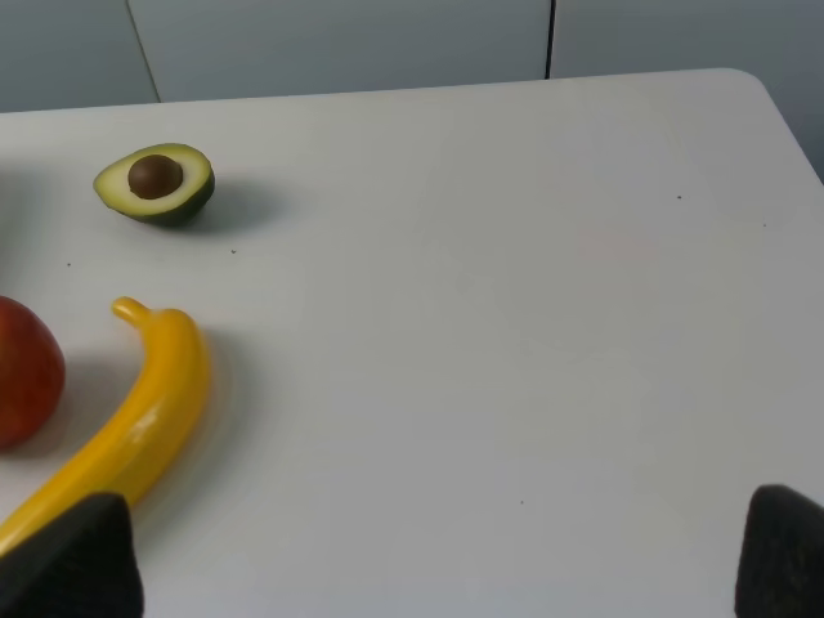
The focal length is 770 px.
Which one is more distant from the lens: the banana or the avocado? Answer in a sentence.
The avocado is farther.

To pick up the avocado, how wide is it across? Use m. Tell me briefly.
Around 0.081 metres, I'd say.

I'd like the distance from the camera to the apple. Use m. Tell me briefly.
Maybe 0.413 metres.

